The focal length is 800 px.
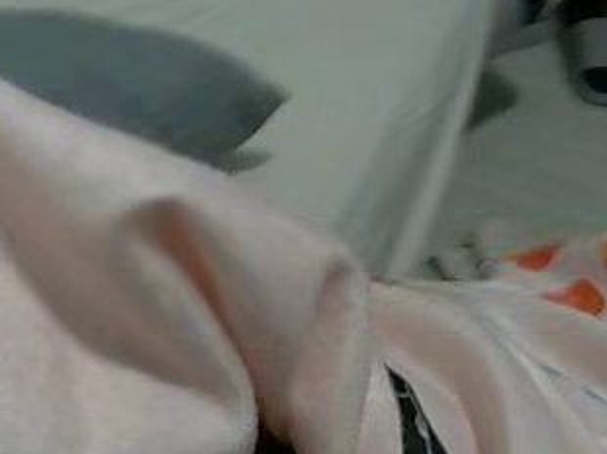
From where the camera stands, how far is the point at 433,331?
12.7 cm

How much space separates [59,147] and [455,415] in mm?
73

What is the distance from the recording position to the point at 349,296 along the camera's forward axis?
0.075 metres

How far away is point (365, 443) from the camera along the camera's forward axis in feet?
0.253

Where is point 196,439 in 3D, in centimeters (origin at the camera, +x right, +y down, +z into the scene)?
(-0.9, 1.9, 7.0)

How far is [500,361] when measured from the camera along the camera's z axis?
0.122 metres

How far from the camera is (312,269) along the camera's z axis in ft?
0.239

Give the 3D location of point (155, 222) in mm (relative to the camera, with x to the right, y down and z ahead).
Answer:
(-13, 0, 70)

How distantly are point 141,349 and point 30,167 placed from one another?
0.062 feet

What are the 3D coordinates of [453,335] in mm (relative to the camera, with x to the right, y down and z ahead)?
(23, 17, 126)

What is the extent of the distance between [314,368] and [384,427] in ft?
0.039

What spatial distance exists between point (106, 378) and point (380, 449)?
27 mm

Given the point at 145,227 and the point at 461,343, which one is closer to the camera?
the point at 145,227

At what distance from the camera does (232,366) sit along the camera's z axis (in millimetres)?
72

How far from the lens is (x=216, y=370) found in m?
0.071

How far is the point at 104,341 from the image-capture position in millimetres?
71

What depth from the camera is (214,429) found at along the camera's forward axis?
0.071 meters

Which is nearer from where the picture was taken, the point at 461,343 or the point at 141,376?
the point at 141,376
